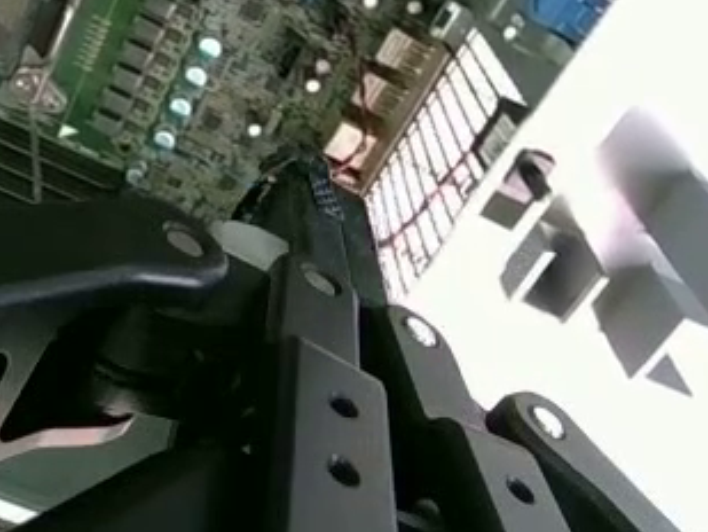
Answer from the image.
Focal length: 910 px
1. Find the depth of the surface at (523, 487). (Unit: centimeters) Digits only.
10.1
2. How far into the scene is the surface at (573, 157), counting from the camera? (Unit: centimeters) Digits only.
20.7
3. Checking: how far is the surface at (473, 501) from my camera right now? (Unit: centimeters) Digits only.
9.5
4. Which one is farther, camera-wise: the surface at (301, 503) or the surface at (573, 33)?
surface at (573, 33)
5. what is distance of the surface at (124, 388) to the camera
(Unit: centimeters) Digits only.
11.1
6. What is the direct line distance between the surface at (523, 487) and the surface at (573, 157)? (Unit: centimeters) Digits only.
12.0
7. If I'm looking through this camera, how far away is the surface at (606, 313)? (Unit: centimeters) Digits only.
43.4
